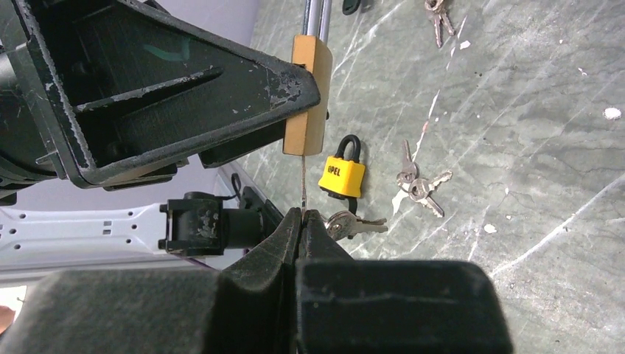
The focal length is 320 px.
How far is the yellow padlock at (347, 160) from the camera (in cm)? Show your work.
Physical size ~ 6.8 cm
Edge pixels: (336, 198), (355, 135)
Apparent size = sqrt((355 - 336)**2 + (198 - 135)**2) = 66 px
Distance = focal length * physical size / apparent size = 320 * 6.8 / 66 = 33.0 cm
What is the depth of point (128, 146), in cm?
11.5
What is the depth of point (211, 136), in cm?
11.4
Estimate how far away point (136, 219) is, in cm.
40.4
